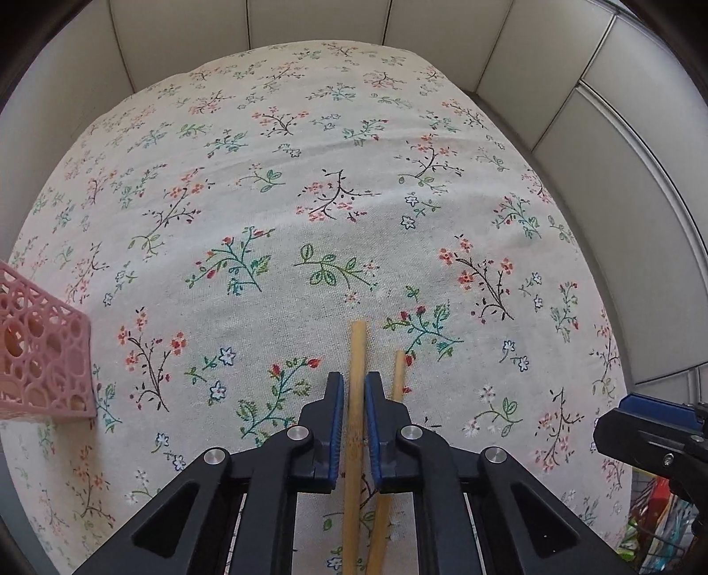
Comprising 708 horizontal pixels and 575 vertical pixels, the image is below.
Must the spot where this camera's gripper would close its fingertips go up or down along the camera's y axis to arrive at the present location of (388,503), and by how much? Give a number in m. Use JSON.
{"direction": "down", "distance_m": 0.060}

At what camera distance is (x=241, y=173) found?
0.170 m

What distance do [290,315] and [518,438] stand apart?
0.489 feet

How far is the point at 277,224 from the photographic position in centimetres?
15.5

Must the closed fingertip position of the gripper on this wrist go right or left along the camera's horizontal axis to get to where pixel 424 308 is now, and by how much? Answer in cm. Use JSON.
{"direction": "right", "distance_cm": 3.8}

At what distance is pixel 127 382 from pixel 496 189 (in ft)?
0.965

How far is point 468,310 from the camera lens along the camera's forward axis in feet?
0.490

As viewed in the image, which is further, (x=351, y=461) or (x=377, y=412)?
(x=351, y=461)

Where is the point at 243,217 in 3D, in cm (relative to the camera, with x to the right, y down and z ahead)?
(-7.1, -5.9, 15.6)

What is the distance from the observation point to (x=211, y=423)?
0.375 feet

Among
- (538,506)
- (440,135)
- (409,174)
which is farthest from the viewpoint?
(440,135)

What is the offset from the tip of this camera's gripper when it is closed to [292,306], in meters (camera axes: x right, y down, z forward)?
(-0.032, -0.037, 0.008)

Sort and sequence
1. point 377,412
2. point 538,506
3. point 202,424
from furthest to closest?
point 202,424, point 377,412, point 538,506

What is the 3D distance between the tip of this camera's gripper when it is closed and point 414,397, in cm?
3.1

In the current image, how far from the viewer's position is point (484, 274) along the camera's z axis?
15.7cm

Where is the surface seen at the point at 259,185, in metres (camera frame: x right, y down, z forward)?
(-0.066, -0.087, 0.167)

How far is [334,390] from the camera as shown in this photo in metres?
0.107

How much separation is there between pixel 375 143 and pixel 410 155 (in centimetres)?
3.0

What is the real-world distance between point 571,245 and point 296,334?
23.5 cm

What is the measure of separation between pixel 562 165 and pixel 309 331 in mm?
843

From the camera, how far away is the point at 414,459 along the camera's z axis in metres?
0.071

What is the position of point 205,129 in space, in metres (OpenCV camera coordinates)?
(-0.143, -0.173, 0.188)

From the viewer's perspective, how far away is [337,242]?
0.153 metres

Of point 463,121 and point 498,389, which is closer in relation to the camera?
point 498,389

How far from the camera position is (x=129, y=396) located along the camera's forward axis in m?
0.110

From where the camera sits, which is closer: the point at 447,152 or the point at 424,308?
the point at 424,308
